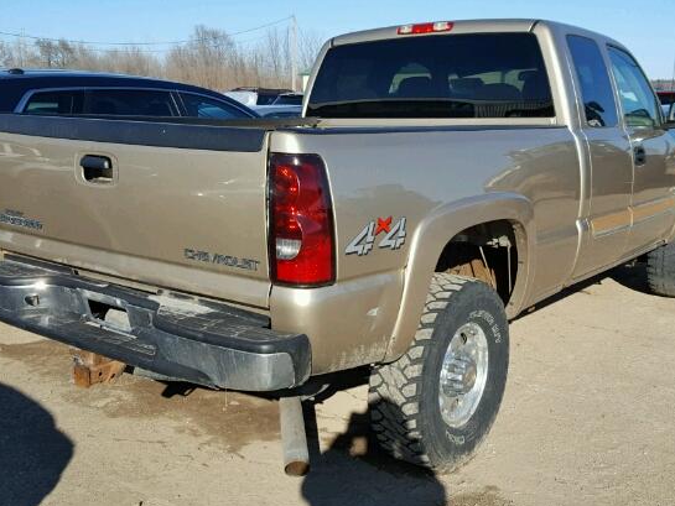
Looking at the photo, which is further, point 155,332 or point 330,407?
point 330,407

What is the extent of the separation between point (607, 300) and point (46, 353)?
4557mm

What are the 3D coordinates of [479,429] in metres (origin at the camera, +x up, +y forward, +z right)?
(-0.85, 3.56, 0.68)

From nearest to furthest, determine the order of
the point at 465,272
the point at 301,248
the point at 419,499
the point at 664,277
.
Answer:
1. the point at 301,248
2. the point at 419,499
3. the point at 465,272
4. the point at 664,277

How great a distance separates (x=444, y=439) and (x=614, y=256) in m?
2.20

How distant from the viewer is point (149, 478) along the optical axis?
3.33 meters

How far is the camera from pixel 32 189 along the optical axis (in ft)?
11.2

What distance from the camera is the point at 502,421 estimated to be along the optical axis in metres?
3.98

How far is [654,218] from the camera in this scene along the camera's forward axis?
5.25 m

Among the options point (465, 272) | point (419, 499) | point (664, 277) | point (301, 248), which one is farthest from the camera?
point (664, 277)

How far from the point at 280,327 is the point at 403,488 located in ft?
3.69

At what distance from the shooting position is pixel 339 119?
196 inches

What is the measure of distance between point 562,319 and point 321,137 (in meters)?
3.88

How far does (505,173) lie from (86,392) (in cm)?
260

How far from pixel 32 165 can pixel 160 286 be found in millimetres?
923

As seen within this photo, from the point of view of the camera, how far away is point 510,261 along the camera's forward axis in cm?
393

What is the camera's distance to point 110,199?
3.05m

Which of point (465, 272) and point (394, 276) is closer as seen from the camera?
point (394, 276)

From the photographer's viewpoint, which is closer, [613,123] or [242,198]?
[242,198]

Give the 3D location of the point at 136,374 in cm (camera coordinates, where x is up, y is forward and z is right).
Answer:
(-58, 355, -96)

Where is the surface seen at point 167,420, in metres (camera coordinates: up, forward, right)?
(-0.88, 3.92, -0.89)

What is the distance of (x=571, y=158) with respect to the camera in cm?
398

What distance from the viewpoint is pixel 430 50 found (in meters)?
4.62
